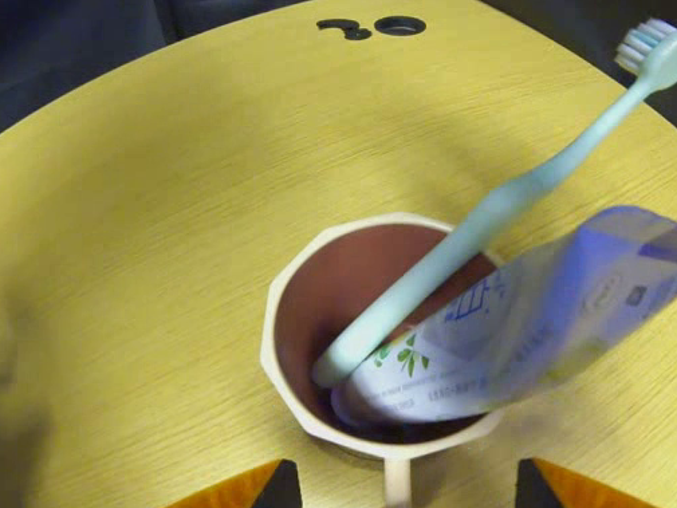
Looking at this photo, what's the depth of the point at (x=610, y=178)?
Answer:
27.5 centimetres.
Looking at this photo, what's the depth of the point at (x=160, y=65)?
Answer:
45.5 centimetres.
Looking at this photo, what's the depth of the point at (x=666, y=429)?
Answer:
17.6 centimetres.
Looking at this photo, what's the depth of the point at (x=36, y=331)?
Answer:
26.7 centimetres.
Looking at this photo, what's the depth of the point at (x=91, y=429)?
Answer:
22.0 centimetres.
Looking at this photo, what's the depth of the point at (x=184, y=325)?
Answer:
25.3 centimetres.
